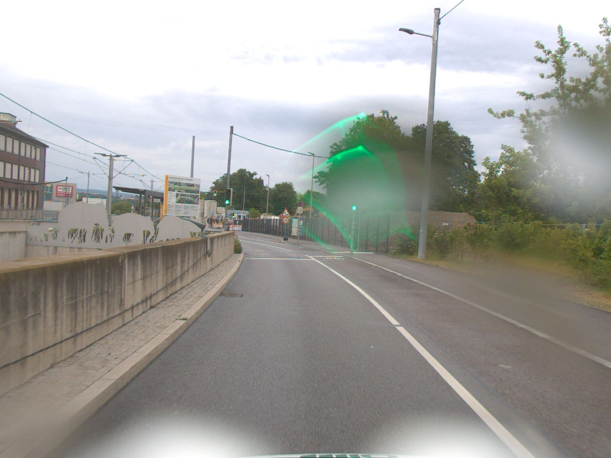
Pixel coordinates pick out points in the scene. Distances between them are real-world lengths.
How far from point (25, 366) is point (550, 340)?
21.6ft

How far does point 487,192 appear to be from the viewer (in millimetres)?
34052

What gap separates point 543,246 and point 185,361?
1514 centimetres

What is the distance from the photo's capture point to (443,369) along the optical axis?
676 cm

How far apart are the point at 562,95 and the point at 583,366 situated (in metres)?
30.2

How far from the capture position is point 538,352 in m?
7.71

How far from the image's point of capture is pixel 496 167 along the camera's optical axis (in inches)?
1379

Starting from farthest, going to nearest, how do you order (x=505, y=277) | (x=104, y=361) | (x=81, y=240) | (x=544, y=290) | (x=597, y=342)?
(x=81, y=240) → (x=505, y=277) → (x=544, y=290) → (x=597, y=342) → (x=104, y=361)

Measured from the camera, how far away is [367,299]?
1291 centimetres

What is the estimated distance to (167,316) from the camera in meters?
9.11

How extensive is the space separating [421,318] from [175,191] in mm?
40382

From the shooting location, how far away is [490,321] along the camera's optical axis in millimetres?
10101

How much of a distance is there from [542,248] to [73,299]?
16433 mm

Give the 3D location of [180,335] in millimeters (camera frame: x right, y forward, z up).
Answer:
(-1666, 8294, -1357)

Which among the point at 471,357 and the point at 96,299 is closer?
the point at 96,299

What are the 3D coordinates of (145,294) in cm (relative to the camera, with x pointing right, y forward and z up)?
(-238, 921, -93)

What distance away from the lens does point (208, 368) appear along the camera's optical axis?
22.0 feet

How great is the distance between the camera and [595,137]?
105 feet

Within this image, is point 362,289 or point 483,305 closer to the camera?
point 483,305

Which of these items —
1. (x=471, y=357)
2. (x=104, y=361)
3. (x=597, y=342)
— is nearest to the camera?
(x=104, y=361)

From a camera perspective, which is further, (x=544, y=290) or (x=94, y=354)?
(x=544, y=290)

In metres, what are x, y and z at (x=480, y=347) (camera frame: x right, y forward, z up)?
(2.24, 7.88, -1.45)

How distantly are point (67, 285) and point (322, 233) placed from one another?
4775cm
